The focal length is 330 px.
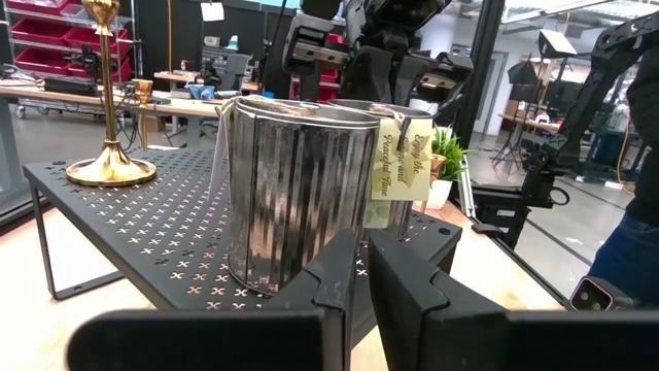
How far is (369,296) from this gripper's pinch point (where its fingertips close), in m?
0.083

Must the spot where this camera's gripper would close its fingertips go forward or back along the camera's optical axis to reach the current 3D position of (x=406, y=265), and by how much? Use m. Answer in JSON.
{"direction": "back", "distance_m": 0.033}

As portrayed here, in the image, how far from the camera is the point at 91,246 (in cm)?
41.3

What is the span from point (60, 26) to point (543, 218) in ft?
17.677

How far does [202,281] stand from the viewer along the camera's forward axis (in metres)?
0.173

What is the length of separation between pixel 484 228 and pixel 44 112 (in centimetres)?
519.0

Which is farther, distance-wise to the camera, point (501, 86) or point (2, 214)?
point (501, 86)

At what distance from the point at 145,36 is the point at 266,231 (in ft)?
14.526

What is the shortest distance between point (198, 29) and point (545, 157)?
12.934 feet

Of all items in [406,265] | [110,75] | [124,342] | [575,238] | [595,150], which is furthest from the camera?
[595,150]

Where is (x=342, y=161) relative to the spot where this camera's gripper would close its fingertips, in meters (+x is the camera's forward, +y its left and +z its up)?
(0.046, 0.005, 0.032)

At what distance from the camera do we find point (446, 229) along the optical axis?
0.900ft

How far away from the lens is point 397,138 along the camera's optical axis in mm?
191

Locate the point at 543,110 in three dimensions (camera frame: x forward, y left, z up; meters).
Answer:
(3.915, -2.498, 0.920)

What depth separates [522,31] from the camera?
405.8 cm

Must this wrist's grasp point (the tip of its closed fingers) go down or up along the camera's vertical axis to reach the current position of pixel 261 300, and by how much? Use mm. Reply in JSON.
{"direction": "down", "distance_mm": 38}

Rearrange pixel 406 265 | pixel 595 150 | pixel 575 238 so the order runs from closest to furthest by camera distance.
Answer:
pixel 406 265
pixel 575 238
pixel 595 150

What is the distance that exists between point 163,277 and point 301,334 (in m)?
0.163

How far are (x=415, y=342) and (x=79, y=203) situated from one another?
0.260 metres

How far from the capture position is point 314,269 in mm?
76

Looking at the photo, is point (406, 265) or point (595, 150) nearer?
point (406, 265)

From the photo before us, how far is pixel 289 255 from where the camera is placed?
0.543ft

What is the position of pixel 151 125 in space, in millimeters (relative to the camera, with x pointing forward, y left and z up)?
(3448, 1878, 658)

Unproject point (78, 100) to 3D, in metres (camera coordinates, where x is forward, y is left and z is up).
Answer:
(1.827, 1.406, 0.488)

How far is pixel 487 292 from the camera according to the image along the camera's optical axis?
1.454 ft

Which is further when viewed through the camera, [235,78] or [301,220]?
[235,78]

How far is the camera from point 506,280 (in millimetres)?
481
